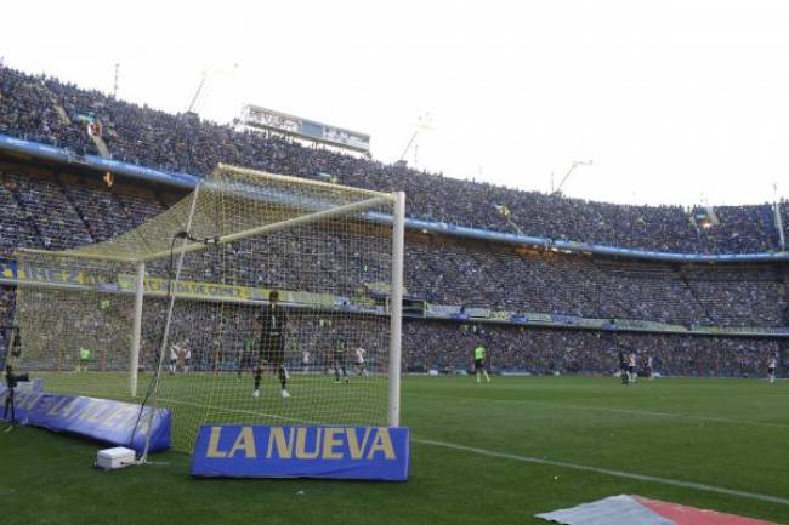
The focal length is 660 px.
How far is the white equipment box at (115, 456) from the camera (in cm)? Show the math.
Edge pixels: (95, 461), (136, 455)
Real span ≈ 42.1 cm
Apparent span = √((136 - 95)² + (461 - 455)²) = 41 px
Distance from the camera = focal length × real span / apparent span = 660 × 42.1 / 41 = 677.7 cm
